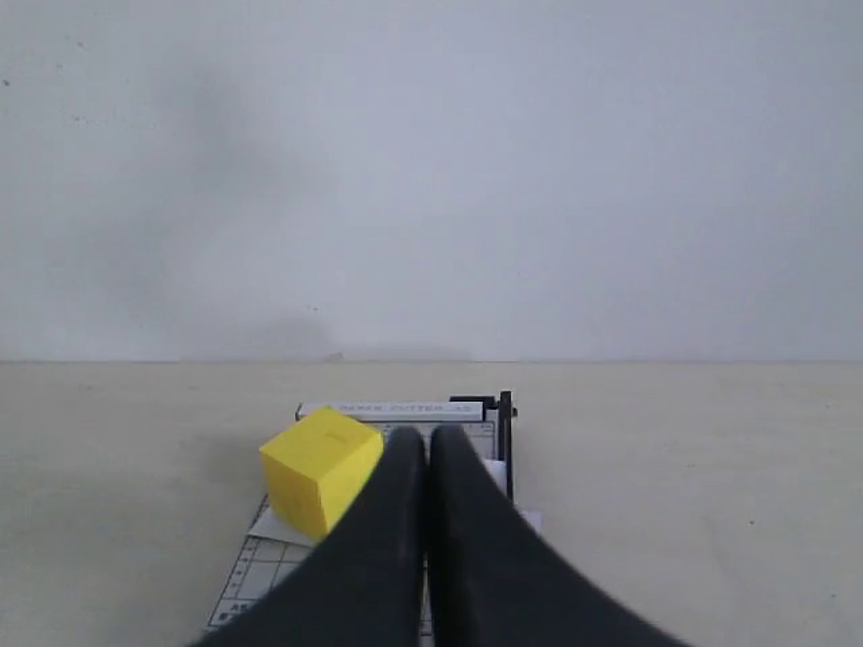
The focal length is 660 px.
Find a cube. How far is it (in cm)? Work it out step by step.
Pixel: (318, 464)
Edge pixels: (279, 517), (345, 415)
Size in the image = √((345 − 279)² + (517 − 415)²) = 121 px
Real size ≈ 8.3 cm
Depth = focal length × real size ÷ size in the image = 660 × 8.3 ÷ 121 = 45.3 cm
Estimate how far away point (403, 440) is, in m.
0.110
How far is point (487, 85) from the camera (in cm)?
58.4
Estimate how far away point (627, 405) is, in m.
0.628
